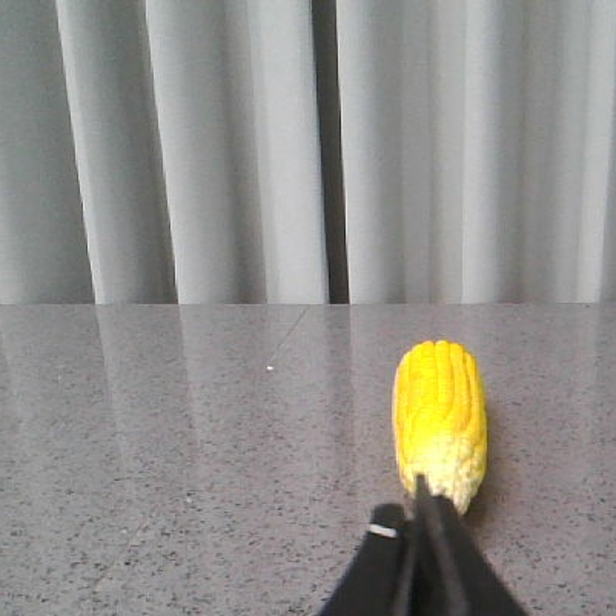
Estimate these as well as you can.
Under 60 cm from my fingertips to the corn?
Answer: yes
